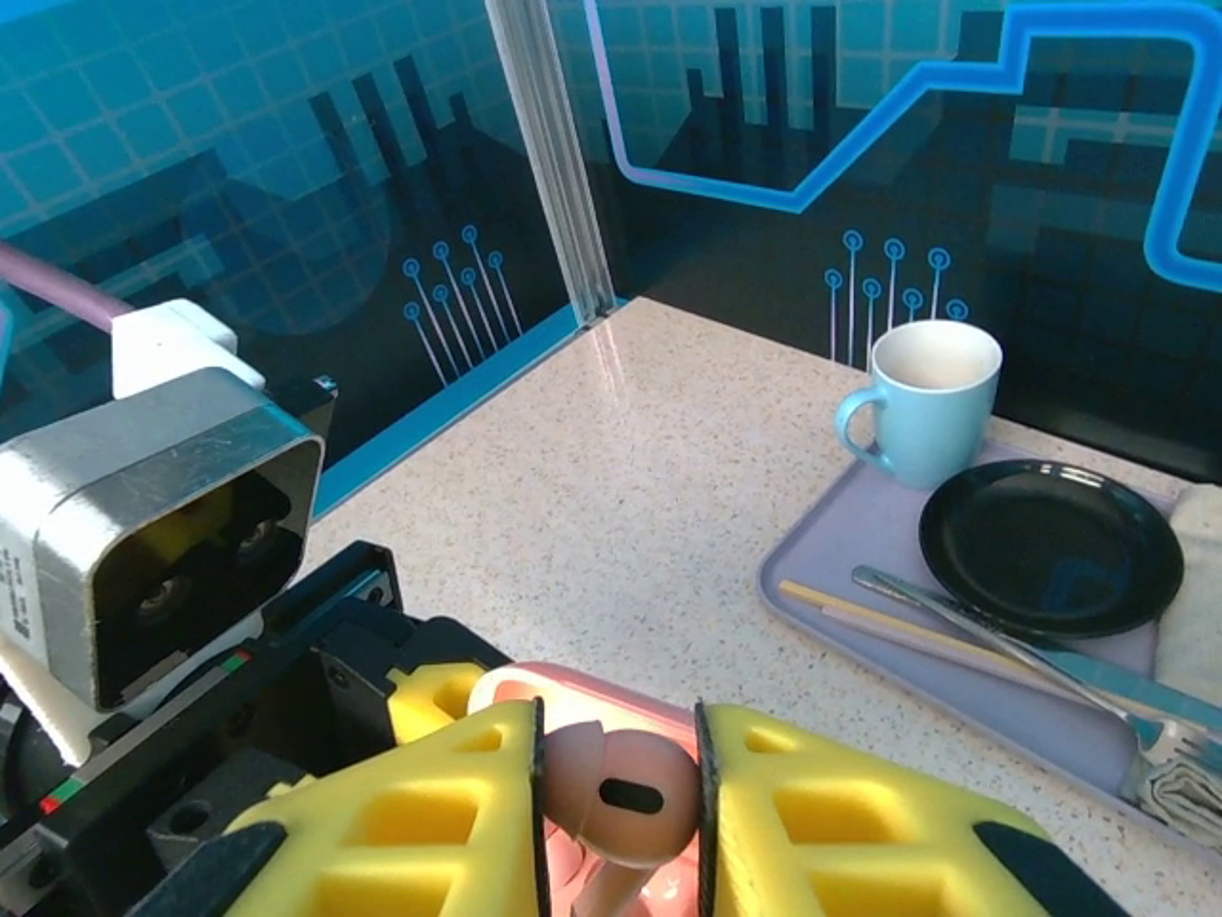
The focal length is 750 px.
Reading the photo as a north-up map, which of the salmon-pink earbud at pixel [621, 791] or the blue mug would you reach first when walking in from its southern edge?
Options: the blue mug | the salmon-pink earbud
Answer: the salmon-pink earbud
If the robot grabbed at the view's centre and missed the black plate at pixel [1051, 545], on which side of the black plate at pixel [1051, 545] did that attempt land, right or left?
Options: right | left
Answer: left
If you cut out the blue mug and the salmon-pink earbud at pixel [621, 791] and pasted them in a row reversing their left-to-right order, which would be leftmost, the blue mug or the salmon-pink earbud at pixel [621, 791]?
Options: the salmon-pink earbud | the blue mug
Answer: the blue mug
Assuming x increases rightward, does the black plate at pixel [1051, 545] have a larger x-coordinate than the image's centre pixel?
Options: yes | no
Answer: yes
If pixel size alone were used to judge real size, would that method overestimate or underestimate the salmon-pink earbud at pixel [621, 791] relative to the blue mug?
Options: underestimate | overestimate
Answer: overestimate
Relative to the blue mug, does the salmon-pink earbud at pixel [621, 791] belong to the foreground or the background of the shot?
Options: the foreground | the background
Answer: the foreground
